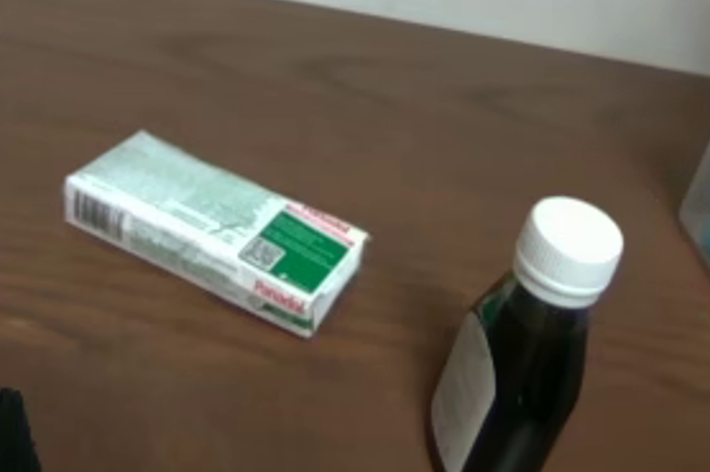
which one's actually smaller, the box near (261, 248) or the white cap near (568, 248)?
The white cap

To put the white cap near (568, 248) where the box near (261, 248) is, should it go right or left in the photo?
Left

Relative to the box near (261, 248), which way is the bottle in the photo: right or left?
Right

